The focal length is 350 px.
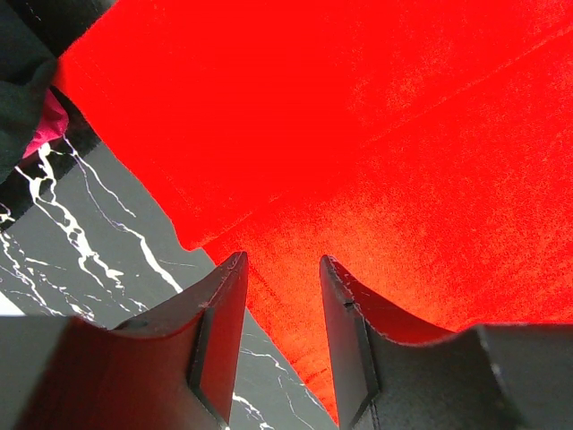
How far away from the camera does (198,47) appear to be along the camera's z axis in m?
0.15

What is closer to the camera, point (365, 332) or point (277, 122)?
point (365, 332)

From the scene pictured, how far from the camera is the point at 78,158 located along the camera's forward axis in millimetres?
199

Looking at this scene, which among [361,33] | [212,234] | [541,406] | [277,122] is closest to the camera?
[541,406]

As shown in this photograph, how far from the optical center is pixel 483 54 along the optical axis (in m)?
0.14

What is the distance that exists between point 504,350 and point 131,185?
0.667ft

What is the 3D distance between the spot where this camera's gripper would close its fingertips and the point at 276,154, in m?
0.05

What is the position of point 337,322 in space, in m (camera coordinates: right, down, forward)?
(0.014, 0.031, 0.103)

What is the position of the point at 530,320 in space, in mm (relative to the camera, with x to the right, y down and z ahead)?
(129, 54, 184)

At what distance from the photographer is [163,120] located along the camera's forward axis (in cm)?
16.8

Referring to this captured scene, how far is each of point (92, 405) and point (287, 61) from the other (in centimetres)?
14.3

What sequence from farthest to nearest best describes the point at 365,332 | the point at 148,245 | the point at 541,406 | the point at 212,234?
1. the point at 148,245
2. the point at 212,234
3. the point at 365,332
4. the point at 541,406

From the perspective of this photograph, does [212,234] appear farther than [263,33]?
Yes

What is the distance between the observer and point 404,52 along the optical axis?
140 mm

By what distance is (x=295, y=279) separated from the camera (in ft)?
0.67

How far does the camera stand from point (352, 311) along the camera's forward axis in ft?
0.28

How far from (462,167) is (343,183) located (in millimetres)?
54

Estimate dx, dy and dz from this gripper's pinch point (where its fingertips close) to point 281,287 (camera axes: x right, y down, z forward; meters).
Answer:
(-0.002, 0.022, 0.058)

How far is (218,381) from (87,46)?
0.15 meters

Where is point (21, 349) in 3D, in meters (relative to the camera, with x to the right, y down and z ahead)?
(-0.024, 0.012, 0.031)

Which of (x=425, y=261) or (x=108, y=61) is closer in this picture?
(x=108, y=61)

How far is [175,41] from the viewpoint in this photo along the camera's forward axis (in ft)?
0.50

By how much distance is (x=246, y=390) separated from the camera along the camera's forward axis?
0.26 meters

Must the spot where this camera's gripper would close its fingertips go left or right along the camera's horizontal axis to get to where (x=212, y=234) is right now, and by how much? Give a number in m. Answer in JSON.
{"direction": "left", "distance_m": 0.040}

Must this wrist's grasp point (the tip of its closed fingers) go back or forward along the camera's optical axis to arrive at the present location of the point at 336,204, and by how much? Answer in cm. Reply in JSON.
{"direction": "forward", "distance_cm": 2.8}

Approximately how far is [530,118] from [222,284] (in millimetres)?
139

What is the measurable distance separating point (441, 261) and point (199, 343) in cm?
14.7
